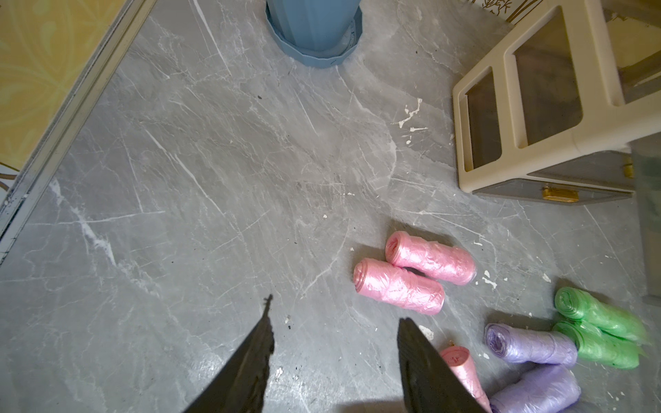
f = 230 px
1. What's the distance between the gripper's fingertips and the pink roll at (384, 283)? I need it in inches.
6.5
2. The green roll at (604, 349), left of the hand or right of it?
right
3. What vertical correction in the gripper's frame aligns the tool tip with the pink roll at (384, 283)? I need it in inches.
down: 3.8
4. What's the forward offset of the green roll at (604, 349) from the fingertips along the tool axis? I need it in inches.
4.6
